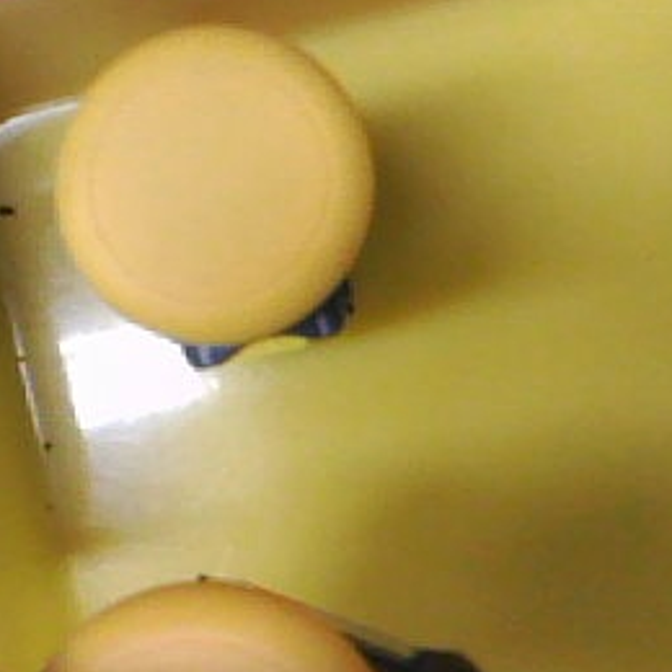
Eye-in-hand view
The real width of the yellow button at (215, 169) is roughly 38 mm.
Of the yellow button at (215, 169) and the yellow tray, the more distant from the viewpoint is the yellow tray.
